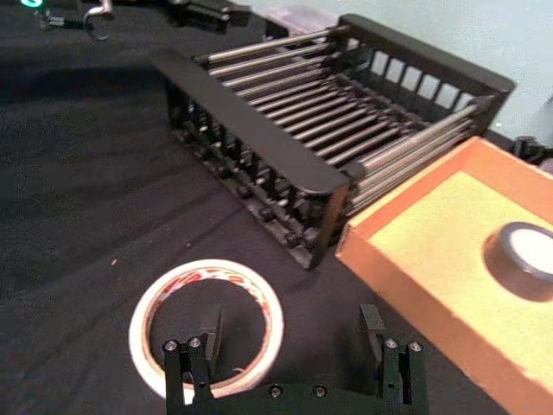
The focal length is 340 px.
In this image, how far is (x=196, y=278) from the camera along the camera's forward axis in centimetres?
24.2

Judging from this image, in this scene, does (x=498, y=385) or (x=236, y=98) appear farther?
(x=236, y=98)

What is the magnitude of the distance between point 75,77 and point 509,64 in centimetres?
52.3

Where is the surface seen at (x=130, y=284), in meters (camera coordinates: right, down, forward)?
(-0.103, 0.050, 0.235)

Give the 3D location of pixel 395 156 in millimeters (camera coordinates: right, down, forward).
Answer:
(85, -40, 246)

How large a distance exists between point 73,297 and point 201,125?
19.9 cm

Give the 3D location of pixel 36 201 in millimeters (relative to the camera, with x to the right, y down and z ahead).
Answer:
(-200, -9, 278)

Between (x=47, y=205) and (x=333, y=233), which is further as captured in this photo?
(x=47, y=205)

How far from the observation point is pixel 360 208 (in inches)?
10.29

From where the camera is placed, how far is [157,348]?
20.7 cm

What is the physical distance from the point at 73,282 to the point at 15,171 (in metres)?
0.143

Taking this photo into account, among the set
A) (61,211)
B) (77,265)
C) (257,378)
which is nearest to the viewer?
(257,378)

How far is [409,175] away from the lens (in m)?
0.293

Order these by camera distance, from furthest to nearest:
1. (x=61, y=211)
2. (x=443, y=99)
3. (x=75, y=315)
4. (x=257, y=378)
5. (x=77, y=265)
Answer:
1. (x=443, y=99)
2. (x=61, y=211)
3. (x=77, y=265)
4. (x=75, y=315)
5. (x=257, y=378)

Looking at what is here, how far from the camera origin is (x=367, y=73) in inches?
16.57

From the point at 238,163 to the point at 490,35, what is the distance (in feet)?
1.103

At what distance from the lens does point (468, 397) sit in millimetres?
204

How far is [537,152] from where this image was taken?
1.150ft

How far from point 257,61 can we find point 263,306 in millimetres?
259

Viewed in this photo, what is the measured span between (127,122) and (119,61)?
0.517ft

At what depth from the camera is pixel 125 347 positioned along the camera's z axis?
0.673 ft

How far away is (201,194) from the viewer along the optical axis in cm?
30.3
